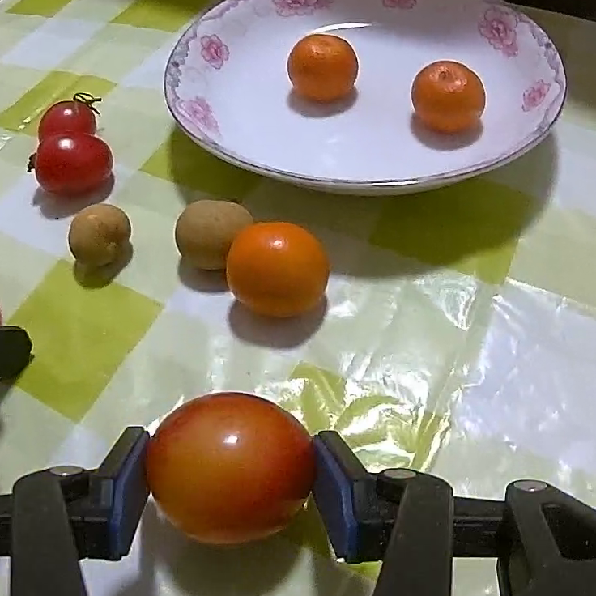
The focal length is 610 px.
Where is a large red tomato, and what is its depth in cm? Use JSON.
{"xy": [230, 463], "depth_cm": 12.2}
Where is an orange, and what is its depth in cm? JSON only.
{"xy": [279, 270], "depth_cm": 19.7}
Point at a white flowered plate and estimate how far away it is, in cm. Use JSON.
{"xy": [230, 94], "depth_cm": 27.9}
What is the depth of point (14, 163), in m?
0.289
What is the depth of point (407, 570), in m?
0.069
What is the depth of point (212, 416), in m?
0.129
